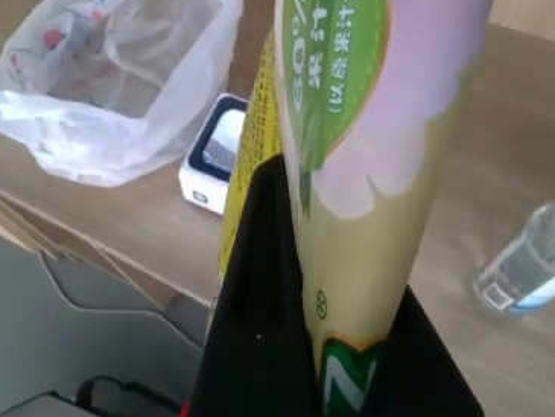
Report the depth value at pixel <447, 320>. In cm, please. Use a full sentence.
The z-distance from the camera to pixel <447, 320> is 48.7 cm.
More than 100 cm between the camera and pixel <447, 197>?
nope
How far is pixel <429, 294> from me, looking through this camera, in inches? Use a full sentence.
Along the camera's viewing axis, pixel <429, 294> is 19.6 in out.
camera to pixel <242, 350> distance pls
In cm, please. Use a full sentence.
Pixel <242, 350> sits 7.4 cm from the camera.
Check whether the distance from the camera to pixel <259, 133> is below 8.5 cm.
nope
